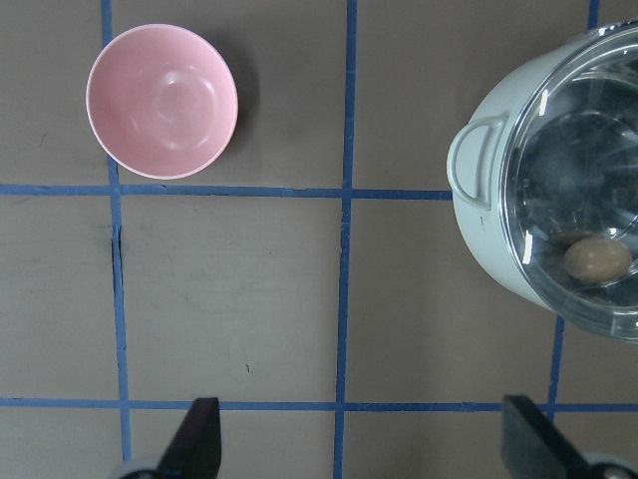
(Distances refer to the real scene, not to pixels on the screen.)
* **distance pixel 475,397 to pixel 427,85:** 0.344 m
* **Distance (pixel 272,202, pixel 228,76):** 0.132 m
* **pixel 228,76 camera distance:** 0.411 m
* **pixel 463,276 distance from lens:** 0.497 m
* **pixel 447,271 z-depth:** 0.496 m
